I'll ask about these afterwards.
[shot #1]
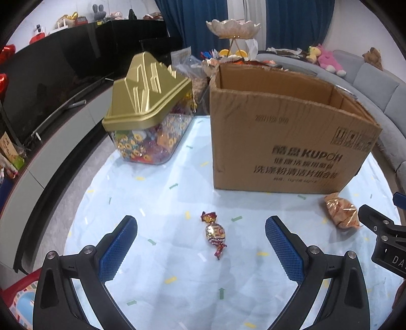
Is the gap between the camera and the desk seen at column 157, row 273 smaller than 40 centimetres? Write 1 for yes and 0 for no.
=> 1
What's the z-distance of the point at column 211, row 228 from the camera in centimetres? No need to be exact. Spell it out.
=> Eighteen centimetres.
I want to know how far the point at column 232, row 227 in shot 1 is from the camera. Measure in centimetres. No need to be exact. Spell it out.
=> Nineteen centimetres.
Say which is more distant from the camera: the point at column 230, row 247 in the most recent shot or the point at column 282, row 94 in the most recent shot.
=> The point at column 282, row 94 in the most recent shot.
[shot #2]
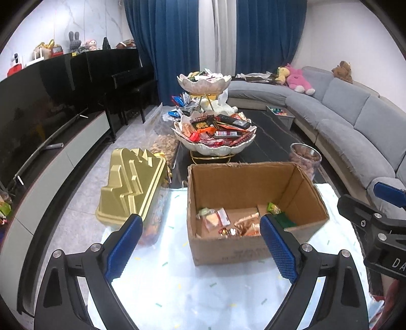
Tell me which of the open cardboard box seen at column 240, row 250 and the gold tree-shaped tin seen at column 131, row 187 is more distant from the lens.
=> The gold tree-shaped tin.
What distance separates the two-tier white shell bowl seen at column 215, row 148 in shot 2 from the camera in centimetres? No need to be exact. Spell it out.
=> Forty-two centimetres.
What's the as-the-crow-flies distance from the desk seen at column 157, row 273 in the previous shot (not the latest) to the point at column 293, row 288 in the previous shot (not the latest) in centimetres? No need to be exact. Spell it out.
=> Seventeen centimetres.
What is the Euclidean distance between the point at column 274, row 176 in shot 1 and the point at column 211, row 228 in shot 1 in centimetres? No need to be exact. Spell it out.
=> Ten centimetres.
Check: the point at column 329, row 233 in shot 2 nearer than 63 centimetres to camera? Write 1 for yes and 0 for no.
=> 1
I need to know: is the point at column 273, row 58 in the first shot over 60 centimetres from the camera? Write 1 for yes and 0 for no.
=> 1
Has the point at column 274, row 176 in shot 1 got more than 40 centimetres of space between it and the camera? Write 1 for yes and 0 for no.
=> 0
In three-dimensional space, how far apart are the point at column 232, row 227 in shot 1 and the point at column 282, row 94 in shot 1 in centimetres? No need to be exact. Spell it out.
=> Twenty-four centimetres.
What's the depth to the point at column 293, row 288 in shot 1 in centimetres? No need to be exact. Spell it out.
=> Twelve centimetres.
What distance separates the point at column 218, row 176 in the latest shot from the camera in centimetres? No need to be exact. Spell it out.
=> Thirty-one centimetres.
